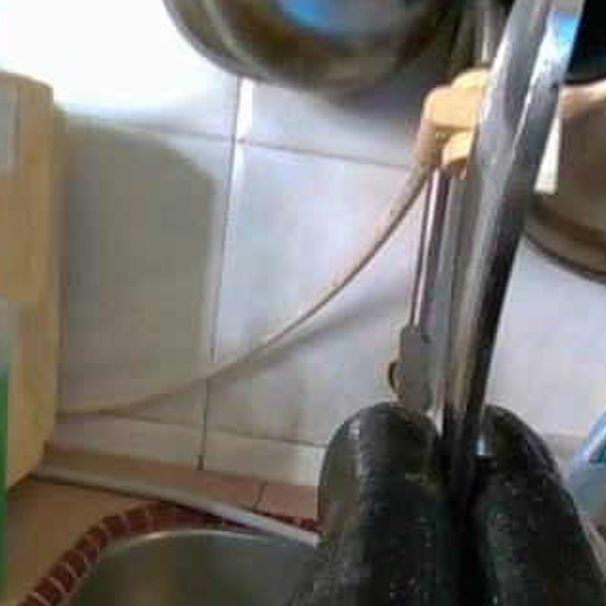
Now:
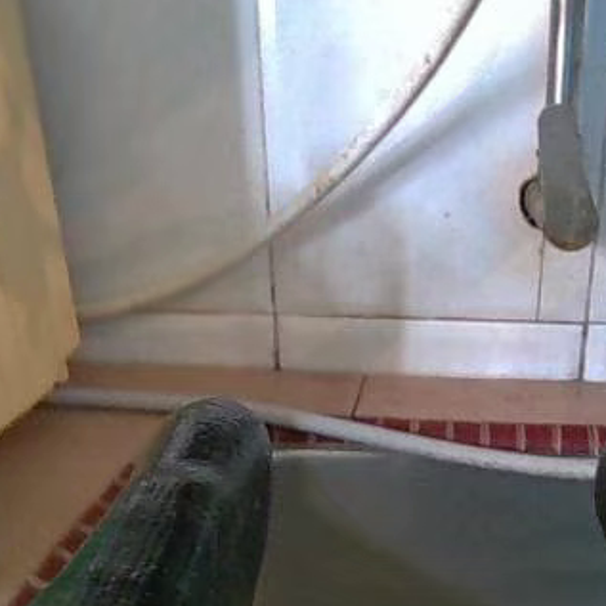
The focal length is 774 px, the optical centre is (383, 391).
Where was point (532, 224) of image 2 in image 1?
[394, 391]
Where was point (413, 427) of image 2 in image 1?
[297, 522]
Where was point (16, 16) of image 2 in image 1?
[61, 208]
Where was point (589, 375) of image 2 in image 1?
hidden
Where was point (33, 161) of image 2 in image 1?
[53, 303]
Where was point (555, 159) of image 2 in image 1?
[409, 357]
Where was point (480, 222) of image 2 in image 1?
[360, 385]
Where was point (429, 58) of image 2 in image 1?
[339, 276]
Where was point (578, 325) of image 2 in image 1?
hidden
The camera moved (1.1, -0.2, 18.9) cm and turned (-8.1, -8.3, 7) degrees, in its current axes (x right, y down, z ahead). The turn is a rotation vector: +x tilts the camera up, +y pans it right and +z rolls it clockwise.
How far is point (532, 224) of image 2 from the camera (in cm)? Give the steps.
In image 1: (394, 391)
Lens distortion: small
With the camera's turn undone = (394, 391) rotated by (8.1, 8.3, -7) degrees = (501, 272)
Parallax in y = 272 - 224 = 48 px
Pixels from centre = 272 - 391 = -119 px
Depth = (focal length × move down - pixels from centre × move ahead) / parallax = (774 × (-0.2) - (-119) × 18.9) / 48 = (-154.8 - (-2249.1)) / 48 = 2094.3 / 48 = 43.6 cm
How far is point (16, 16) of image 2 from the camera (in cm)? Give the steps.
In image 1: (61, 208)
Lens distortion: small
With the camera's turn undone = (61, 208) rotated by (8.1, 8.3, -7) degrees = (150, 135)
Parallax in x = 150 - 16 = 134 px
Pixels from centre = 150 - 383 = -233 px
Depth = (focal length × move right - pixels from centre × move ahead) / parallax = (774 × 1.1 - (-233) × 18.9) / 134 = (851.4 - (-4403.7)) / 134 = 5255.1 / 134 = 39.2 cm
